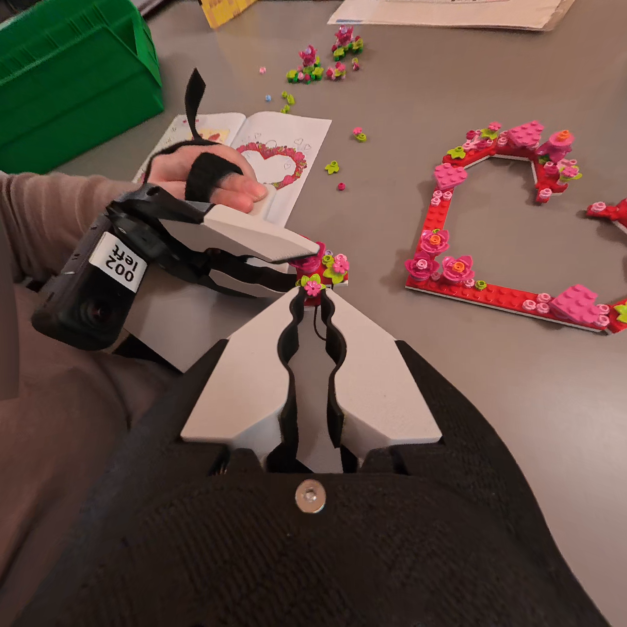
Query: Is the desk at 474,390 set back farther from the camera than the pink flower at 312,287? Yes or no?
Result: Yes.
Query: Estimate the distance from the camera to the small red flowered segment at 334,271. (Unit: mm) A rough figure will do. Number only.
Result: 157
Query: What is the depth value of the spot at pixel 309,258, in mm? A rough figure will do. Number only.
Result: 148
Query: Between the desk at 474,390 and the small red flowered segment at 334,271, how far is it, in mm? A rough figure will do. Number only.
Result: 131
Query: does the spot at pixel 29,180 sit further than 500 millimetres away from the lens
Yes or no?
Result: No.
